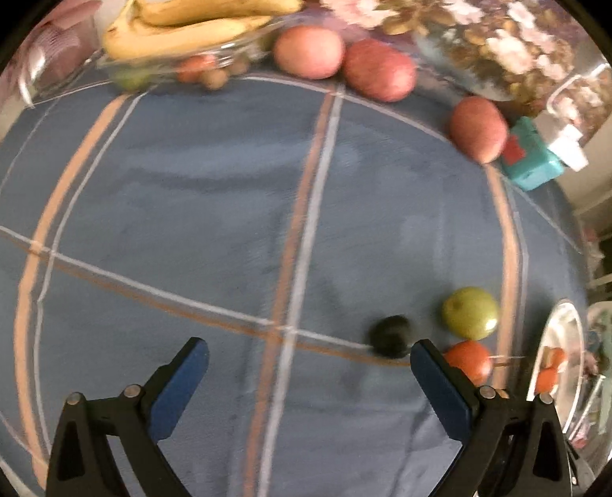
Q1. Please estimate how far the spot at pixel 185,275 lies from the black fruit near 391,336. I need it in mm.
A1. 128

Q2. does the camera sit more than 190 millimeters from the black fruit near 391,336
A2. no

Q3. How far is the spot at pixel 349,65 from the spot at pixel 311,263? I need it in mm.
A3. 210

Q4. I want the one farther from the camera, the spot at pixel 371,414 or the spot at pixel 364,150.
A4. spot at pixel 364,150

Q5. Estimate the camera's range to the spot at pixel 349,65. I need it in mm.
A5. 197

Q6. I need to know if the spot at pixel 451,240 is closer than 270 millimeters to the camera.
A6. yes

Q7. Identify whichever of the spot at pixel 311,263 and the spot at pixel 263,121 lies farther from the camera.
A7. spot at pixel 263,121

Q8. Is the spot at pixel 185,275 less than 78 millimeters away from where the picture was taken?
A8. no

